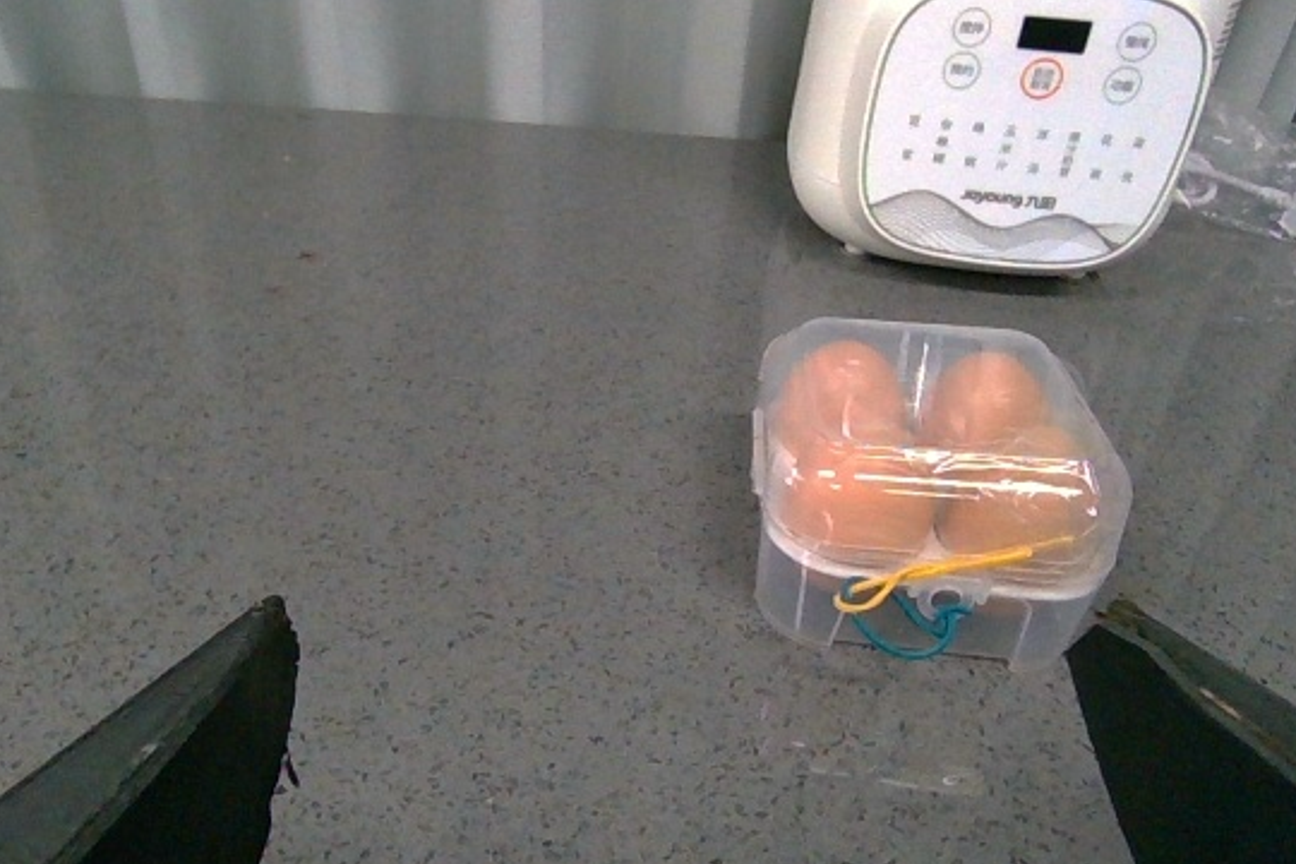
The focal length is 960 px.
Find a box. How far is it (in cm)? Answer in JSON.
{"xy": [939, 462], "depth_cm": 27.1}
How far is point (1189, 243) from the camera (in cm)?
61.3
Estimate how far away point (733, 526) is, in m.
0.339
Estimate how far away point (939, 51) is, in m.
0.458
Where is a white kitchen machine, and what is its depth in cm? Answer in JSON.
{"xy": [1028, 1], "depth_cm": 44.1}
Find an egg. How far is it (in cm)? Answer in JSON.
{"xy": [1023, 493], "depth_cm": 26.0}
